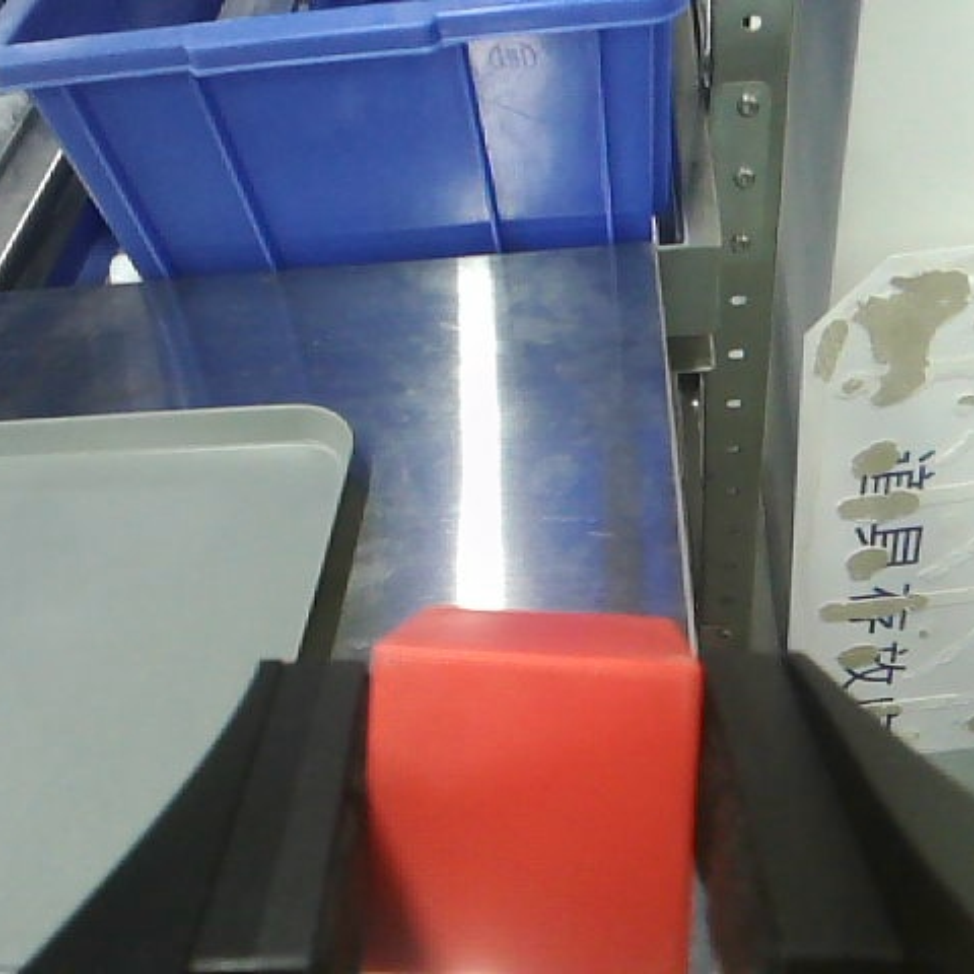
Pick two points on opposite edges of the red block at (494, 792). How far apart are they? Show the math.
Actual size ≈ 3.2 cm
Endpoints: (367, 787), (695, 802)
Size in pixels = sqrt((695 - 367)^2 + (802 - 787)^2) = 328 px
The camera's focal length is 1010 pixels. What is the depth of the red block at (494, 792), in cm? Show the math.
Depth = focal length * actual size / size in pixels = 1010 * 3.2 / 328 = 9.9 cm
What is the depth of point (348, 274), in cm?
57.7
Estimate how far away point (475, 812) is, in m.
0.100
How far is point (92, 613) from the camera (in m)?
0.410
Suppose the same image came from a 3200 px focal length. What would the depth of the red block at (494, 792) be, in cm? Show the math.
Depth = focal length * actual size / size in pixels = 3200 * 3.2 / 328 = 31.2 cm
